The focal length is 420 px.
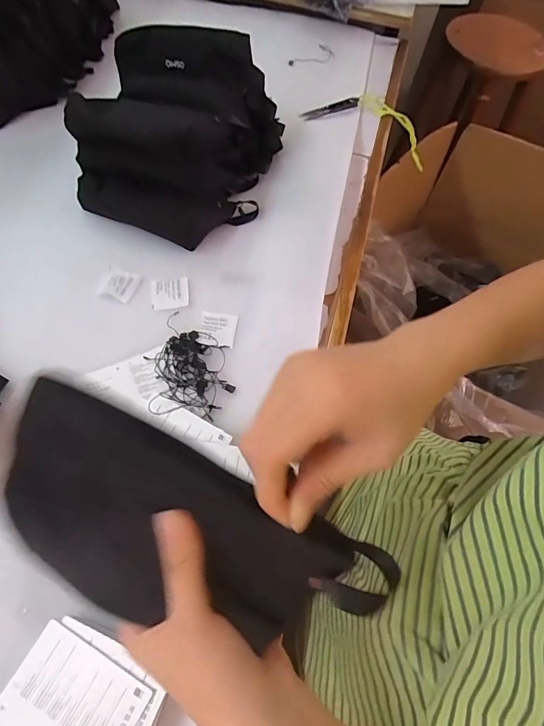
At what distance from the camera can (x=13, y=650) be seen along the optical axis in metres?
0.321

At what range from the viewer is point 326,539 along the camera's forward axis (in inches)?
8.46

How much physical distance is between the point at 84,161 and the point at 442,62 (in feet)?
3.184

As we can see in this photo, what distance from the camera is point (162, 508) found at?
8.28 inches

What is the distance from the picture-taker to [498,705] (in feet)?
0.637

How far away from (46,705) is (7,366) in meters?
0.294

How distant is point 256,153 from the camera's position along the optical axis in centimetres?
52.4

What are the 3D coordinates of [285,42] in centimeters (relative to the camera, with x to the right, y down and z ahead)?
(2.4, -54.4, 70.7)

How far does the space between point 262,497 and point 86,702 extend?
22.8cm

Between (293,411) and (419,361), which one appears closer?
(293,411)

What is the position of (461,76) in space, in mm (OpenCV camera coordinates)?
(499, -756, 1098)

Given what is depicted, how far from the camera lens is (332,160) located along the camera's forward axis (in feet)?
1.955

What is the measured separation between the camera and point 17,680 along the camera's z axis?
0.942 feet

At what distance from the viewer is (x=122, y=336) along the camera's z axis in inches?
17.62

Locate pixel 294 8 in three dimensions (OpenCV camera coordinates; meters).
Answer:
(0.041, -0.629, 0.739)

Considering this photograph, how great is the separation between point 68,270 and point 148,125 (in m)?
0.184

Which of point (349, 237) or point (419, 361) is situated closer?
point (419, 361)

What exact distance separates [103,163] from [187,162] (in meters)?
0.098

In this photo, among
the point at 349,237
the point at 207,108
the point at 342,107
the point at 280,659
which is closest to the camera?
the point at 280,659

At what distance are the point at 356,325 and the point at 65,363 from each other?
44.1 cm

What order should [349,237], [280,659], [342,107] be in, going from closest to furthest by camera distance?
[280,659] < [349,237] < [342,107]

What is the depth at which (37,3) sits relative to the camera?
1.831 ft

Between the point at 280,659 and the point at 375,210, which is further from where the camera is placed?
the point at 375,210
